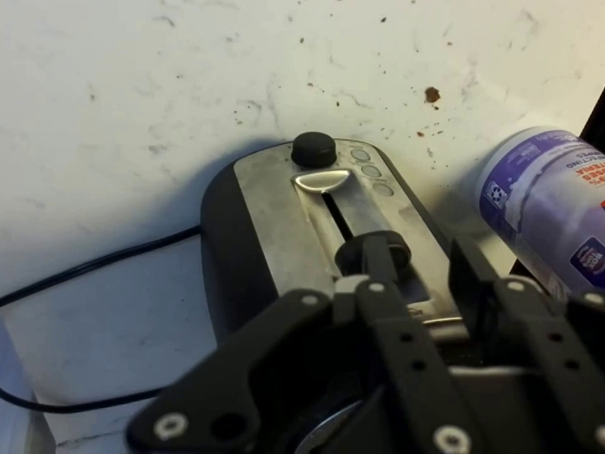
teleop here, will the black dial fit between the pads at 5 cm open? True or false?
true
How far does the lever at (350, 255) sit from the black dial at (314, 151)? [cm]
Somewhere around 8.6 cm.
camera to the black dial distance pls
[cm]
28.5 cm, roughly.
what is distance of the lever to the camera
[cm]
The depth is 22.8 cm.
